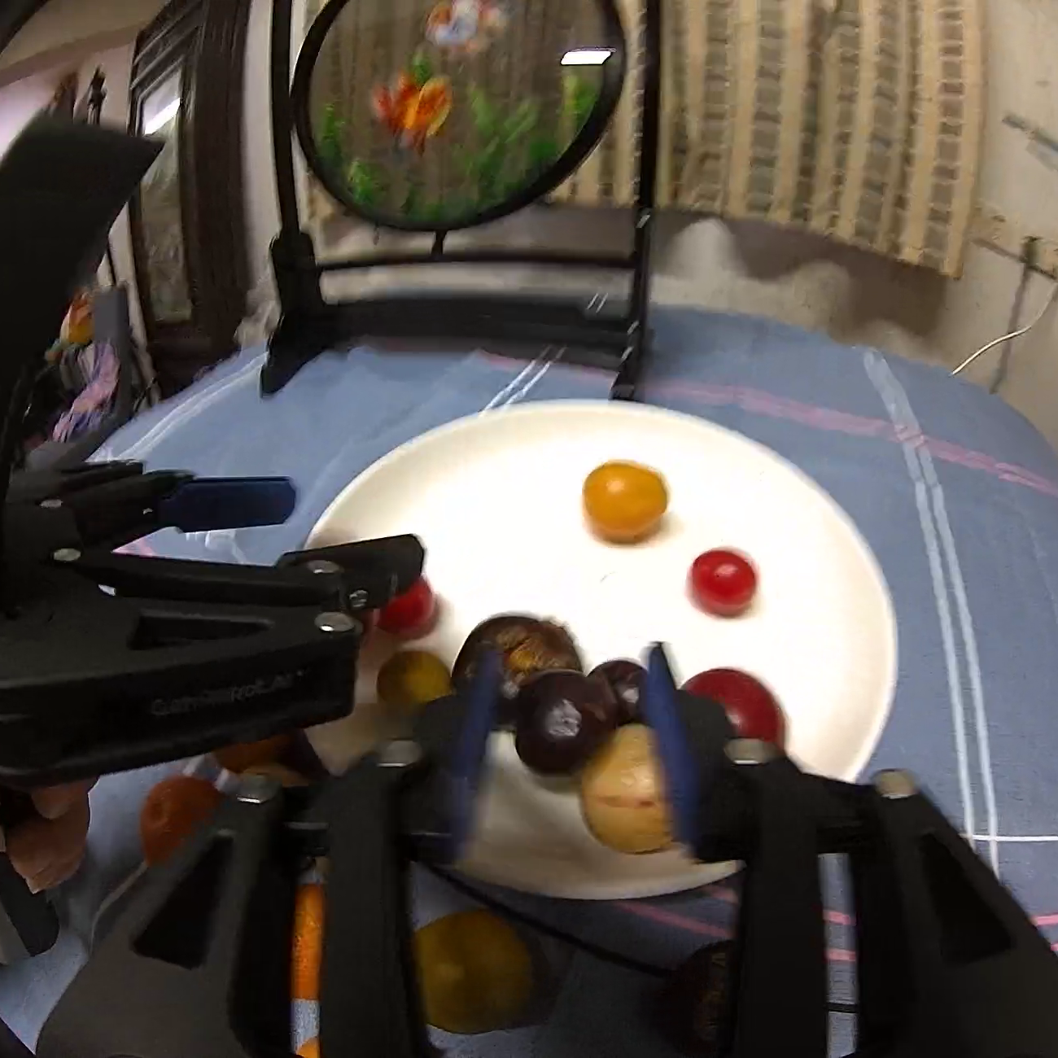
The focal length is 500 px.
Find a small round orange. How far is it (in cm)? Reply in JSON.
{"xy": [624, 497], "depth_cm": 22.8}
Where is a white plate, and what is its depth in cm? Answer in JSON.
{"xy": [489, 490], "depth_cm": 26.7}
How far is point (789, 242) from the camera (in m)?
0.775
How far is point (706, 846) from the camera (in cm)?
6.3
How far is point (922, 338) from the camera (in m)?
0.768
